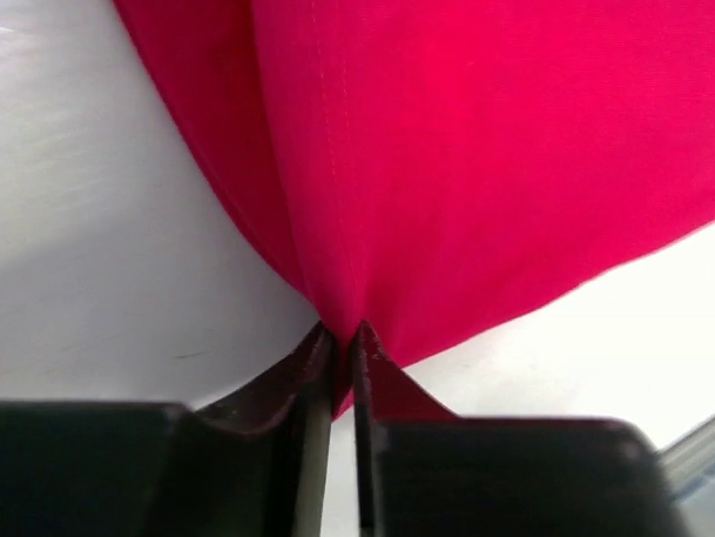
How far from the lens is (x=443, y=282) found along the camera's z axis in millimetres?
162

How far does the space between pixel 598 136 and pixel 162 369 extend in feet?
0.544

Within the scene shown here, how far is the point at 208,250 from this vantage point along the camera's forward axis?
12.4 cm

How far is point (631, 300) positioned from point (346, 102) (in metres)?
0.181

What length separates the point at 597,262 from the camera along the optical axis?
0.640 ft

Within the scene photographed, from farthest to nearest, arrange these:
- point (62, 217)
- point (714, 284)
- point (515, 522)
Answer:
point (714, 284) > point (62, 217) > point (515, 522)

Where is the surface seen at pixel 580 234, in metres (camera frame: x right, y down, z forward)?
(0.089, -0.014, 0.182)

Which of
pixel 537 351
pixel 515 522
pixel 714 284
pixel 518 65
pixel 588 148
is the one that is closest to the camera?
pixel 515 522

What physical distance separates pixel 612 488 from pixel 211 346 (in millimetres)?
123

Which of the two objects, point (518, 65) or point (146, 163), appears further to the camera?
point (518, 65)

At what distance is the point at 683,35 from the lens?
0.159 metres

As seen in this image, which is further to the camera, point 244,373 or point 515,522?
point 244,373

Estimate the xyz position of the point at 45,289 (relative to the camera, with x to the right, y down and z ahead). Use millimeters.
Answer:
(-76, 5, 111)

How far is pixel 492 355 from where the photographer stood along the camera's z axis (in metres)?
0.196

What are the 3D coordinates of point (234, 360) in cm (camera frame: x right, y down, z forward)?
(-3.8, 2.8, 14.2)

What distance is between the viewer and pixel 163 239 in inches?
4.63

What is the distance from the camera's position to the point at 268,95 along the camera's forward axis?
0.115 metres

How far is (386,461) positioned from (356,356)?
0.080 meters

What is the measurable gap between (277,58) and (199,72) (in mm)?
19

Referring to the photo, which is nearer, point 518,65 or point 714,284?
point 518,65

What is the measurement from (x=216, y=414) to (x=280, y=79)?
0.081 meters

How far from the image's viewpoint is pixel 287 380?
0.304 feet

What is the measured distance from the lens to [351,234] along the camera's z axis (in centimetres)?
13.9
